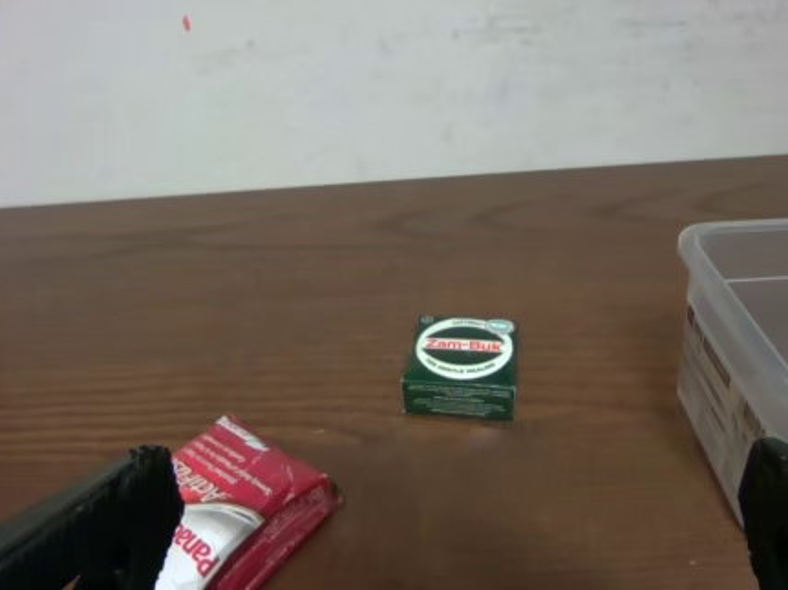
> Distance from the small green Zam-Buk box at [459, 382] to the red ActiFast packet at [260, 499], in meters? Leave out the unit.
0.117
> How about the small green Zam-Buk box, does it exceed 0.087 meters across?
no
